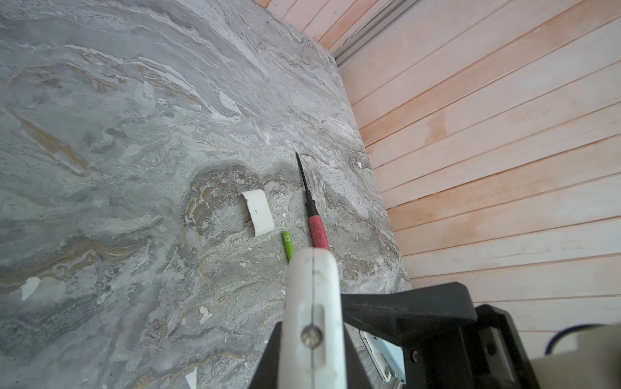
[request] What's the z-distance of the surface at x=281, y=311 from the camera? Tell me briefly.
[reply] The range from the camera to the surface at x=281, y=311 is 11.2 in.
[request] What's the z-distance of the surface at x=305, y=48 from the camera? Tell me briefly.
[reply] The range from the camera to the surface at x=305, y=48 is 21.5 in.
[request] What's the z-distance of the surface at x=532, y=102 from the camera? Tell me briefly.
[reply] The range from the camera to the surface at x=532, y=102 is 19.7 in.
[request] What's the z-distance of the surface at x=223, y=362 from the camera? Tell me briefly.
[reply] The range from the camera to the surface at x=223, y=362 is 8.6 in.
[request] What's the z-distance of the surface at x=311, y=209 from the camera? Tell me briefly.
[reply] The range from the camera to the surface at x=311, y=209 is 14.6 in.
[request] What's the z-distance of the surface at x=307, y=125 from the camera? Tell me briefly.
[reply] The range from the camera to the surface at x=307, y=125 is 17.8 in.
